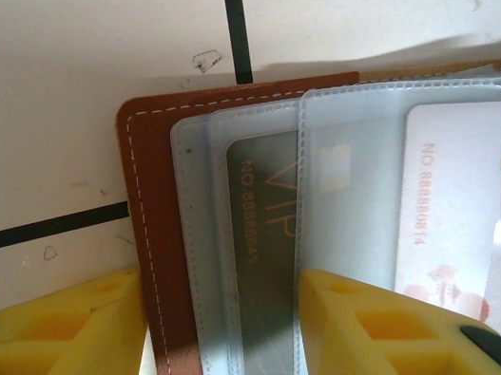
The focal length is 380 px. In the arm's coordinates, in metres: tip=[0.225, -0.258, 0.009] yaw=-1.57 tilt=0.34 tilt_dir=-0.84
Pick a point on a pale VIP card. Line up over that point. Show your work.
Pale VIP card: pixel (462, 147)
Going straight down, the gripper lands at: (222, 286)
Gap right in the picture ≈ 0.055 m
Gap up in the picture ≈ 0.035 m
Picture right, in the arm's axes = (cos(yaw), sin(yaw)) = (cos(-1.57), sin(-1.57)) = (0.001, -1.000)
Picture up, in the arm's axes = (-sin(yaw), cos(yaw)) = (1.000, 0.001)
Move = gap right × picture right + gap up × picture up = 0.055 × (0.001, -1.000) + 0.035 × (1.000, 0.001) = (0.035, -0.055) m
Goal = tip + move = (0.225, -0.258) + (0.035, -0.055) = (0.260, -0.313) m
Distance to move = √(0.035² + (-0.055)²) = 0.065 m
Lined up before moving (within 0.02 m)? 0.065 ≥ 0.02, so no
